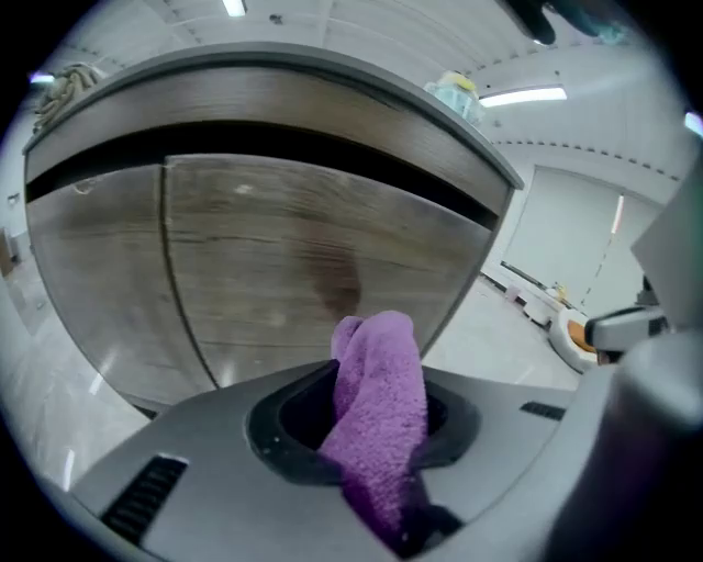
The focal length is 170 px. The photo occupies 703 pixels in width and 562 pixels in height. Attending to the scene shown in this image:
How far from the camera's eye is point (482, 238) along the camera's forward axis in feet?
0.64

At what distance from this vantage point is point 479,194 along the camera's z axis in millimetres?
155

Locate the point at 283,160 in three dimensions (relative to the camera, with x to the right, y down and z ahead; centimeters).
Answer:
(-5.2, -8.9, 10.2)

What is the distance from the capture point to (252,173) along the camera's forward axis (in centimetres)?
9.9

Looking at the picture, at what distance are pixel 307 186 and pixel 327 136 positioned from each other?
41 millimetres

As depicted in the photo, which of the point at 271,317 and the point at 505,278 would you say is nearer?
the point at 271,317

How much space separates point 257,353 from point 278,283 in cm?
11.4

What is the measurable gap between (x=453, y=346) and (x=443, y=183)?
1.13 m

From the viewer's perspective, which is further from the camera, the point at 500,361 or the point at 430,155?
the point at 500,361

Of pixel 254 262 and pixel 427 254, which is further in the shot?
pixel 427 254

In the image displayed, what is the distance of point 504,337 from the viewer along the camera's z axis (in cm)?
118.6

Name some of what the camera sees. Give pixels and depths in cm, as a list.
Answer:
- wood-grain door [254, 274]: 13.9 cm

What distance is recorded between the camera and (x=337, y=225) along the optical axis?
138 mm

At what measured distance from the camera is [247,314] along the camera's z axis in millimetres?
156

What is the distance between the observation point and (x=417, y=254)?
0.18 m

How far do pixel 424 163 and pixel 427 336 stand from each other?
0.866ft

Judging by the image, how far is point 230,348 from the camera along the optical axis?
172 mm

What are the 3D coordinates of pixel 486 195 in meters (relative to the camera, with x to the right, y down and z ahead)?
(0.160, -0.104, 0.158)
